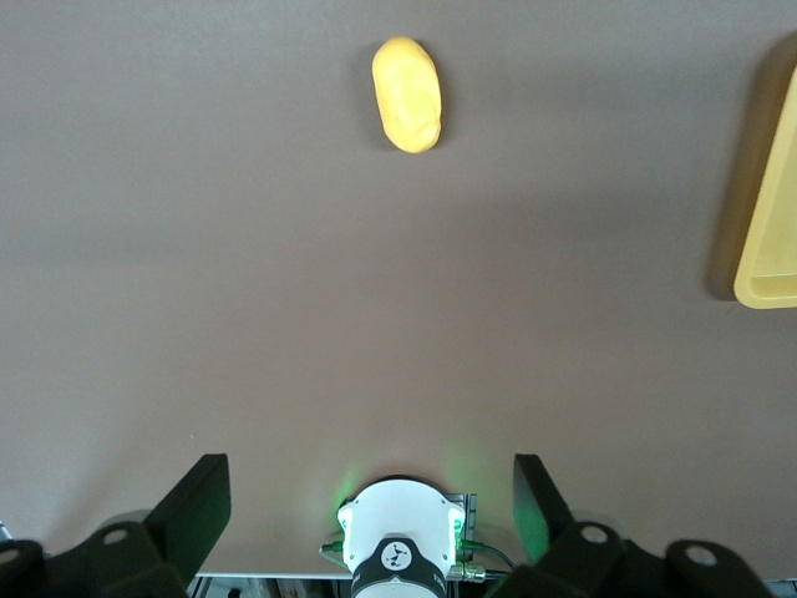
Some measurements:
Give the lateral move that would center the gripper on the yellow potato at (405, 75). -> Right: 1.2 centimetres.
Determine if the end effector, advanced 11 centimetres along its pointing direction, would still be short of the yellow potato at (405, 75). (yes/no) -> Yes.
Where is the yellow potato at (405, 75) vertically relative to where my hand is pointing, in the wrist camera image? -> Up: 22.7 centimetres.
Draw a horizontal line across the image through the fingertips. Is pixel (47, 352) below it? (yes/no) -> No.
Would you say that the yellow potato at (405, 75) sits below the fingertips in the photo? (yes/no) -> No.
